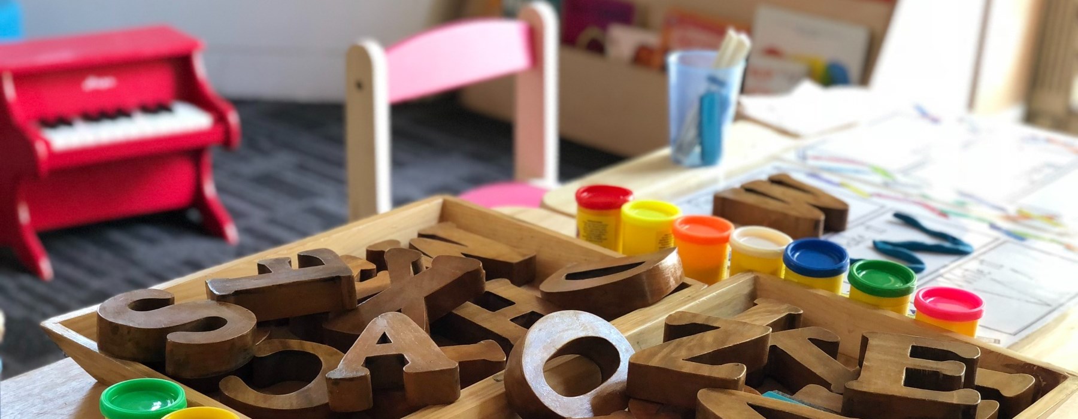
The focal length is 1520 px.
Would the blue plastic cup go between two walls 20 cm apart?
yes
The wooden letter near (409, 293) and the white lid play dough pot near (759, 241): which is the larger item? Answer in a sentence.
The wooden letter is bigger.
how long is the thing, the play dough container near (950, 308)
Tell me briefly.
Approximately 4.9 cm.
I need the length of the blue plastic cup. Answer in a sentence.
It comes to about 10.6 cm.
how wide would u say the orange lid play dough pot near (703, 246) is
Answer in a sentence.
My estimate is 5.1 cm.
